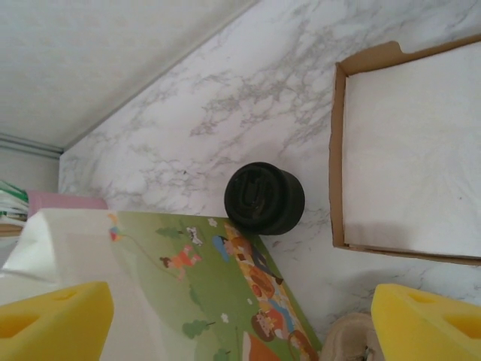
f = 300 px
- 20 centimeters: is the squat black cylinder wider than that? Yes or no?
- no
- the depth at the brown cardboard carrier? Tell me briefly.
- Around 31.1 centimeters.
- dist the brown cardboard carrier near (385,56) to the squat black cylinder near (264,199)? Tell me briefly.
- Looks like 20.1 centimeters.
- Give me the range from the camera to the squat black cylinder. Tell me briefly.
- Close to 34.7 centimeters.
